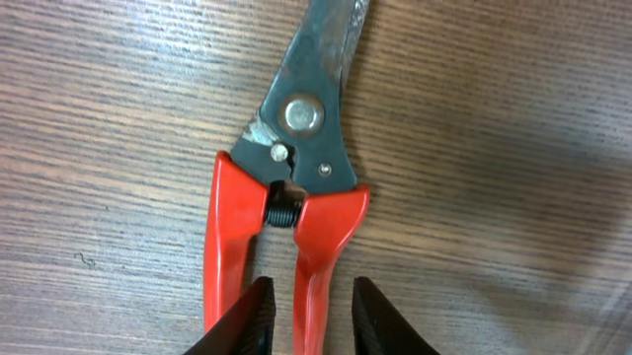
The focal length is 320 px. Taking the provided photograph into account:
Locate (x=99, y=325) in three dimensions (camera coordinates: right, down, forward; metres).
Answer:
(-0.093, 0.063, 0.136)

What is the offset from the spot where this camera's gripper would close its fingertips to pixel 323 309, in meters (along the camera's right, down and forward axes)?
(0.004, 0.013, 0.019)

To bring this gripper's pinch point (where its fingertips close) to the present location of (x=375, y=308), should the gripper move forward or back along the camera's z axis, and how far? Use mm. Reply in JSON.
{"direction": "back", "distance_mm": 24}

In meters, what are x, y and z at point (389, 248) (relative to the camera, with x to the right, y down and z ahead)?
(0.028, 0.027, 0.124)

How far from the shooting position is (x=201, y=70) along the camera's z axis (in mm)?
105

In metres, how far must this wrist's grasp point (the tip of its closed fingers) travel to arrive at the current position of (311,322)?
0.026

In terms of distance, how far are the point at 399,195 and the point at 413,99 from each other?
34 millimetres

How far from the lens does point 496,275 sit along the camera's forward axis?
0.416 feet

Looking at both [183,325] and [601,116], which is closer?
[601,116]

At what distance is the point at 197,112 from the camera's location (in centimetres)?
10.9

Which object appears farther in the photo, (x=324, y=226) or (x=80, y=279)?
(x=80, y=279)

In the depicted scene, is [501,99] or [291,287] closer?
[501,99]

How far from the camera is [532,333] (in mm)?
135

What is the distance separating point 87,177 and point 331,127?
9.1 centimetres

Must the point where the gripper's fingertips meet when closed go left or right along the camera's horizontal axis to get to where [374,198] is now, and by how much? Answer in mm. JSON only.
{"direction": "right", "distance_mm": 22}

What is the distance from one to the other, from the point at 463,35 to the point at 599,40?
4.4 centimetres

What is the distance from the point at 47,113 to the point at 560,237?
0.630 ft

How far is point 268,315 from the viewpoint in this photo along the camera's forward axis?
0.085 meters

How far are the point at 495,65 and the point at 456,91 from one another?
14 mm

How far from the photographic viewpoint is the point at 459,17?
10.0 cm

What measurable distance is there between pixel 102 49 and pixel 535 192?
158 mm

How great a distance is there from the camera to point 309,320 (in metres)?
0.114

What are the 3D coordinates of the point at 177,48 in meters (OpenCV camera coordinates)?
(-0.045, -0.042, 0.103)

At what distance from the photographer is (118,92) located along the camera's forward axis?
4.22 inches

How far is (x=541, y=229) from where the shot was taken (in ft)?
0.396
